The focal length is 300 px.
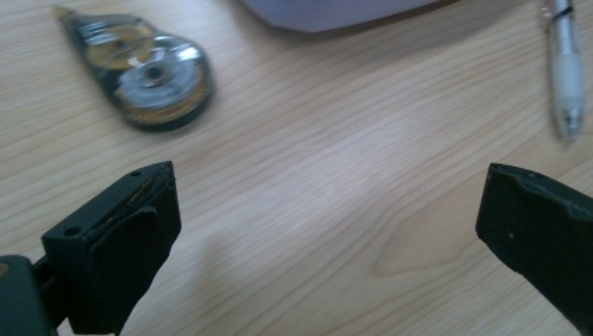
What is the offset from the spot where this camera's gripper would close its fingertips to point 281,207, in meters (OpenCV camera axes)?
(-0.016, 0.014, 0.014)

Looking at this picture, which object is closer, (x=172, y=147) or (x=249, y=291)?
(x=249, y=291)

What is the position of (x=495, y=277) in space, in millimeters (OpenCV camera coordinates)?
(77, 42, 117)

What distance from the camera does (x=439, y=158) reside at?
13.9 cm

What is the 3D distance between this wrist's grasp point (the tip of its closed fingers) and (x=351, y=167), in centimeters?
2.8

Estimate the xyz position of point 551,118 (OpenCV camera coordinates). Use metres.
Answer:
(0.129, -0.025, 0.153)

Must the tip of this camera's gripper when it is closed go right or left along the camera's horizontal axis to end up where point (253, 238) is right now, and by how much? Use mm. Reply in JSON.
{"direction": "left", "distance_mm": 27}

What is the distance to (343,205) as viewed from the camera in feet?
0.418

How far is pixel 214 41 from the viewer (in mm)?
167

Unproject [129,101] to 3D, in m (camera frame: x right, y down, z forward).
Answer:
(-0.073, -0.029, 0.131)

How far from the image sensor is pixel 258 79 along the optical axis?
15.6 centimetres

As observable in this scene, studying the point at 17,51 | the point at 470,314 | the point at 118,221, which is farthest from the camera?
the point at 17,51

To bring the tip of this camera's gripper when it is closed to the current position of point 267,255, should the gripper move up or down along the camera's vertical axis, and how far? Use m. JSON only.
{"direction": "down", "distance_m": 0.032}

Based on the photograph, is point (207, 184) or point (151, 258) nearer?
point (151, 258)

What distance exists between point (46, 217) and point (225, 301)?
3.14 inches

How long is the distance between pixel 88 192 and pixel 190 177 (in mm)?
42

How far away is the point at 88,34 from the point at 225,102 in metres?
0.074

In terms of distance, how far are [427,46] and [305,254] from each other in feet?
0.446

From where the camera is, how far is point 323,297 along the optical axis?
111 mm

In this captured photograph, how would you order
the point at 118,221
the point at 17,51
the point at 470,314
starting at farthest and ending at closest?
the point at 17,51, the point at 470,314, the point at 118,221

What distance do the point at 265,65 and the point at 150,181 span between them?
0.107 metres

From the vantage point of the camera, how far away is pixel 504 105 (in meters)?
0.155

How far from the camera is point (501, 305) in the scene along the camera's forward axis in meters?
0.112

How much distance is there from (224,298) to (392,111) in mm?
113

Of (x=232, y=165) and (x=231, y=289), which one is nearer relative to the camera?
(x=231, y=289)

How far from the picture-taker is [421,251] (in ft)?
0.394

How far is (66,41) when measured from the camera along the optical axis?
16.3 cm
